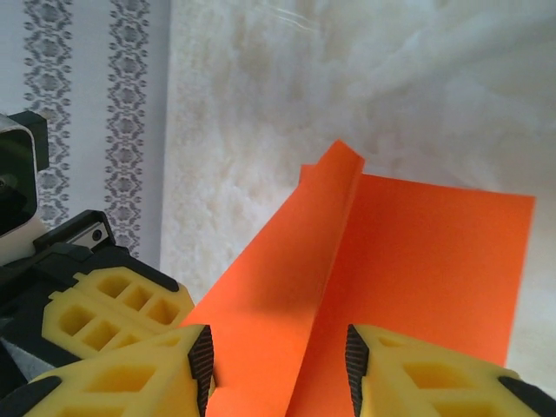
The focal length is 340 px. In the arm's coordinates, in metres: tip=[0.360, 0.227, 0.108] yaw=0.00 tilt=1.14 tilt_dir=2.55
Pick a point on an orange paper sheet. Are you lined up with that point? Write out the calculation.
Orange paper sheet: at (415, 260)
Where the gripper would land if lowered vertically: (482, 305)
Error right in the image ≈ -0.031 m
Error up in the image ≈ 0.018 m
Image right, in the arm's axes = (cos(yaw), sin(yaw)) = (cos(0.00), sin(0.00)) = (1.000, 0.000)
Image up, in the arm's axes = (-sin(yaw), cos(yaw)) = (0.000, 1.000)
Move = error right × image right + error up × image up = -0.031 × (1.000, 0.000) + 0.018 × (0.000, 1.000) = (-0.031, 0.018) m
New position = tip + move = (0.360, 0.227) + (-0.031, 0.018) = (0.329, 0.245) m
Length of the move = √((-0.031)² + 0.018²) = 0.036 m
Lined up (within 0.02 m)? 0.036 ≥ 0.02, so no
